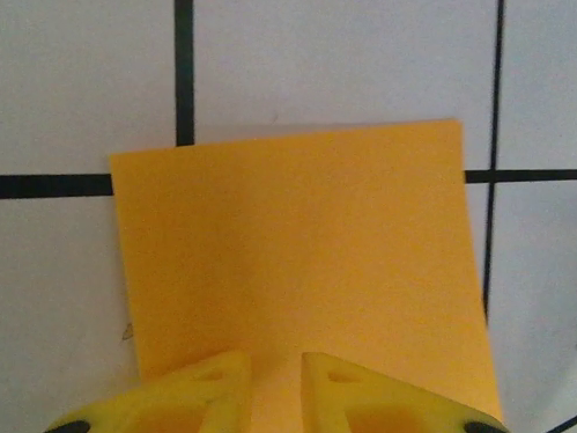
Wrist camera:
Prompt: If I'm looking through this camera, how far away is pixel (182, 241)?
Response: Pixel (182, 241) is at a depth of 0.089 m.

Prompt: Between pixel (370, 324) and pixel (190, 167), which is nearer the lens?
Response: In this photo, of pixel (190, 167) and pixel (370, 324), the one closer to the camera is pixel (190, 167).

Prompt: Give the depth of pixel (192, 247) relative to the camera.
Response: Seen from the camera, pixel (192, 247) lies at a depth of 0.091 m.

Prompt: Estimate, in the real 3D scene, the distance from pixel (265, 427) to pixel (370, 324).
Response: The Euclidean distance from pixel (265, 427) to pixel (370, 324) measures 0.037 m.

